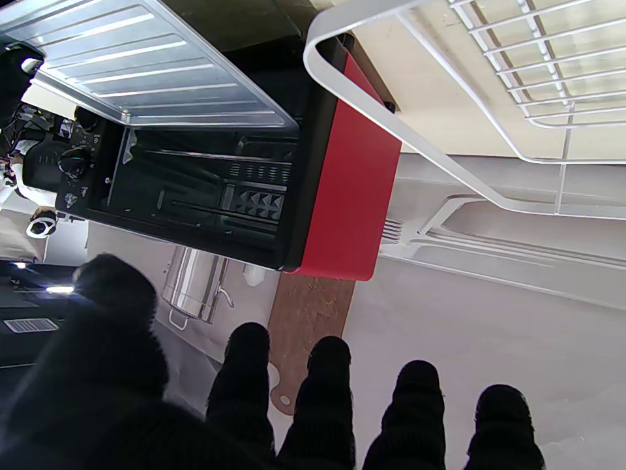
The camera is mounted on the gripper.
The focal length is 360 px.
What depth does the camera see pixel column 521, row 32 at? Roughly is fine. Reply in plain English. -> Pixel column 521, row 32 appears at a camera distance of 23cm.
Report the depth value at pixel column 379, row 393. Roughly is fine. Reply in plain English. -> The z-distance from the camera to pixel column 379, row 393 is 53cm.
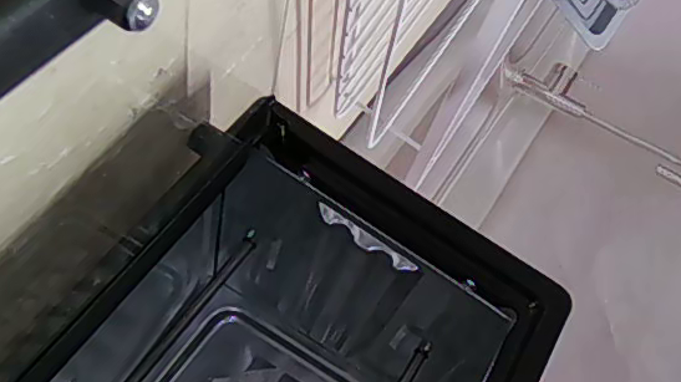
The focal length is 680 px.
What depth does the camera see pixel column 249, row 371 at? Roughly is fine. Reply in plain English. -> Pixel column 249, row 371 appears at a camera distance of 43cm.
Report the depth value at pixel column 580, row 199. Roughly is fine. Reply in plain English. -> The z-distance from the camera to pixel column 580, row 199 is 71cm.
